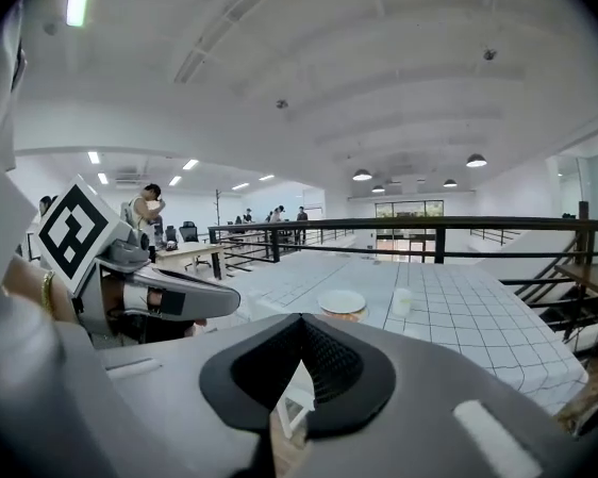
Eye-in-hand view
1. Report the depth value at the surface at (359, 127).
around 3.25 meters
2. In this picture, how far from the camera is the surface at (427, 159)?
around 3.79 meters
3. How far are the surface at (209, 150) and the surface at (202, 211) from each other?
around 2.92 meters
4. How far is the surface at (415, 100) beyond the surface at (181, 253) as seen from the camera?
around 0.57 meters
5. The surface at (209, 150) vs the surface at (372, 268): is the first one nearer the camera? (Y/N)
N
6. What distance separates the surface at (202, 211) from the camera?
around 4.75 meters
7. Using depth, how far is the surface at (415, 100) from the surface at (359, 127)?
around 1.42 meters
